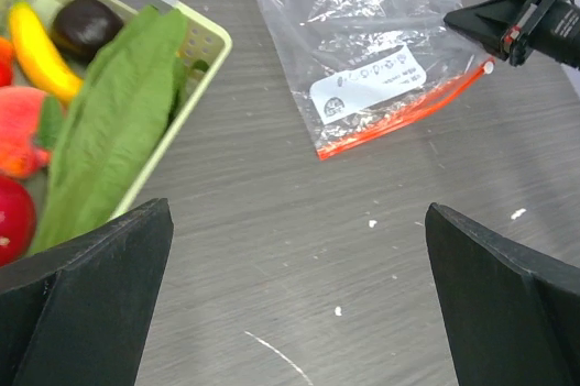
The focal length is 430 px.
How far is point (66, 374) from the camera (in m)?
0.084
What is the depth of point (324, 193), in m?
0.479
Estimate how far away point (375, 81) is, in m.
0.526
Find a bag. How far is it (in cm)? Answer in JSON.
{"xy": [353, 1], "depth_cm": 55.6}
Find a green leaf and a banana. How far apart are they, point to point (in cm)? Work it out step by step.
Green leaf: pixel (53, 113), depth ≈ 33.0 cm
Banana: pixel (45, 69), depth ≈ 37.2 cm
Difference across the image ≈ 5.3 cm
Depth difference = 37.2 − 33.0 = 4.2 cm
Straight-line distance = √(difference across the image² + depth difference²) = √(5.3² + 4.2²) = 6.8 cm
